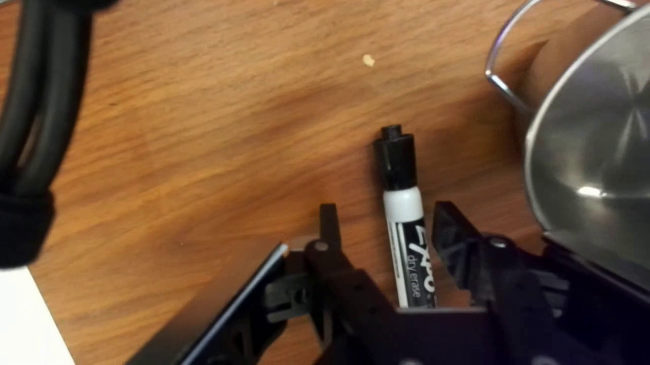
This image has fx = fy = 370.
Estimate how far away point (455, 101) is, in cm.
17.0
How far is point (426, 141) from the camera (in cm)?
17.3
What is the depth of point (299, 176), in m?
0.175
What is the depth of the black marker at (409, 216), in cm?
15.4
